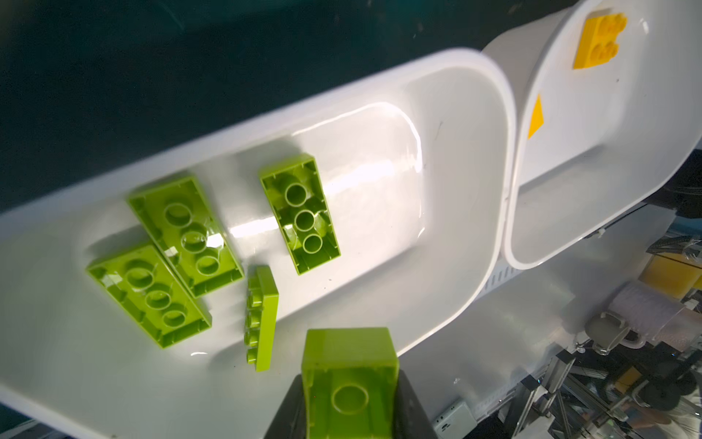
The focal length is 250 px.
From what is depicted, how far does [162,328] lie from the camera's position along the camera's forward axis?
0.151 meters

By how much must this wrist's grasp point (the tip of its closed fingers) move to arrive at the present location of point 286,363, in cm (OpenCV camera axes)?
(-4.7, 4.1, 9.9)

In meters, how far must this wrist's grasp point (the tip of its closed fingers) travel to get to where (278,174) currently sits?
0.103

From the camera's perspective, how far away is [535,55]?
0.129 meters

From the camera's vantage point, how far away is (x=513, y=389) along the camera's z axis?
579 mm

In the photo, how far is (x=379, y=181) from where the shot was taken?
18.1 centimetres

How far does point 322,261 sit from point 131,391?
121 mm

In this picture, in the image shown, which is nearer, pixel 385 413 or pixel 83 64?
pixel 385 413

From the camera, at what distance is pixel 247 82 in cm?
12.6

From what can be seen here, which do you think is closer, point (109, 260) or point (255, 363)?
point (109, 260)

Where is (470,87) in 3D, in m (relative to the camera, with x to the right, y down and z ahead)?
(0.060, -0.068, 0.119)

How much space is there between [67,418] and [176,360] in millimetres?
69

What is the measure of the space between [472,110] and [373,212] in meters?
0.088

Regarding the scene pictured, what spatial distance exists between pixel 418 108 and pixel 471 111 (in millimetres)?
38

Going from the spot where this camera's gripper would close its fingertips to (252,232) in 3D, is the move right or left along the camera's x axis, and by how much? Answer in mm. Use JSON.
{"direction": "left", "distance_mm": 60}

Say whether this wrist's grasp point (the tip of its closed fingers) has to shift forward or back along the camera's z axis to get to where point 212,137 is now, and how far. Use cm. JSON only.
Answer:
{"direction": "back", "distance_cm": 1.7}

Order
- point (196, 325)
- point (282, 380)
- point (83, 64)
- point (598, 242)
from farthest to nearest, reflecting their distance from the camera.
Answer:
point (598, 242) → point (282, 380) → point (196, 325) → point (83, 64)

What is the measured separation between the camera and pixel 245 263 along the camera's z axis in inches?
6.55

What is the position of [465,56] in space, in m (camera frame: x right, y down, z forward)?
(0.049, -0.070, 0.102)

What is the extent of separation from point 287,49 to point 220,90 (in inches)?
1.55

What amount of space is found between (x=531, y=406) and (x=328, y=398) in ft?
2.768

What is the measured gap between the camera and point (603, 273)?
0.474 m

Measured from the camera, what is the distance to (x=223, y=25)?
0.114 meters

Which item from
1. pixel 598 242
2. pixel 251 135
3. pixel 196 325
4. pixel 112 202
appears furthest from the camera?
pixel 598 242

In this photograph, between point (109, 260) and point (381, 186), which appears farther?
point (381, 186)

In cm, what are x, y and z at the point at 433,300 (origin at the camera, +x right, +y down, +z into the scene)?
(7.2, 4.9, 20.5)

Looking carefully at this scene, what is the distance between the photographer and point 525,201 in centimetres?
24.1
